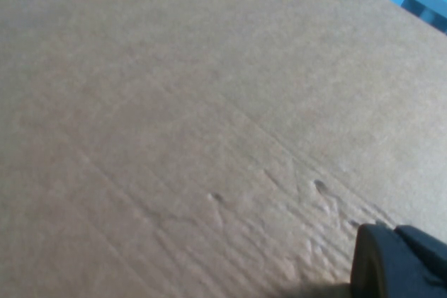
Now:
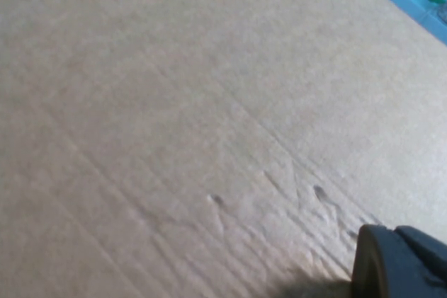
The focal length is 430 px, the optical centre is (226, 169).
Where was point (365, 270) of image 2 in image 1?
on the gripper
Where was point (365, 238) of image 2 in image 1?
on the gripper
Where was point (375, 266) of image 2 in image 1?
on the gripper
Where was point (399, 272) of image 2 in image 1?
on the gripper
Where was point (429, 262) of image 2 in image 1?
on the gripper
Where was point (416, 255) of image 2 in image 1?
on the gripper
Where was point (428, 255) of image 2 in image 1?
on the gripper
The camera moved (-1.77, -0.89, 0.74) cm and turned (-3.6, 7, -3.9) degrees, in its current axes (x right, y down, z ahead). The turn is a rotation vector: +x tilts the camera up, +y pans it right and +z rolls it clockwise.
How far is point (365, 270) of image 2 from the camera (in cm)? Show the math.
Same point in image 1: it moves with the camera, so can't triangulate
Depth by eye ≈ 10.5 cm
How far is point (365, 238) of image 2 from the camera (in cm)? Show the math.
Same point in image 1: it moves with the camera, so can't triangulate
Depth by eye ≈ 11.0 cm
